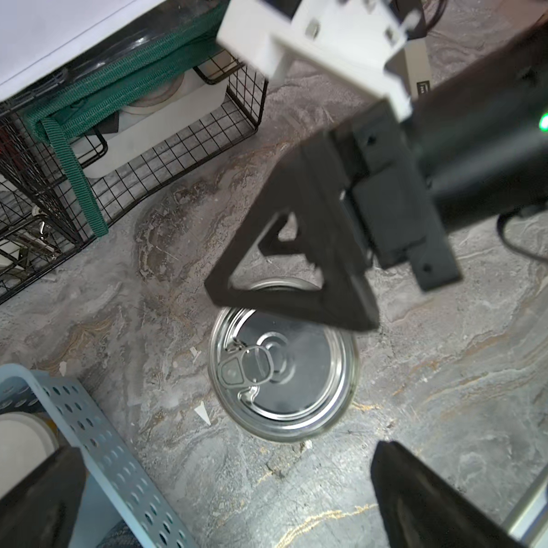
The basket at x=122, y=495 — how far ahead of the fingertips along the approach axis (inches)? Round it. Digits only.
2
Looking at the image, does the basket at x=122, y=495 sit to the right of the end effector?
Nope.
